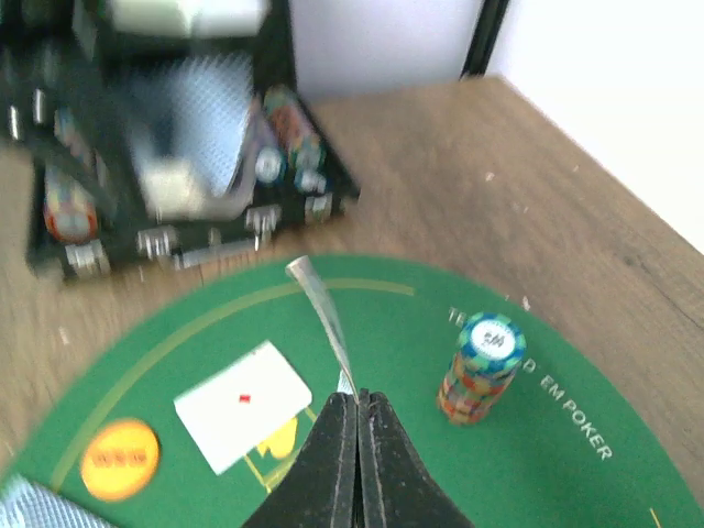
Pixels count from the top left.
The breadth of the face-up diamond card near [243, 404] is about 8.6 centimetres.
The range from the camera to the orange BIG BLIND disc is 29.2 centimetres.
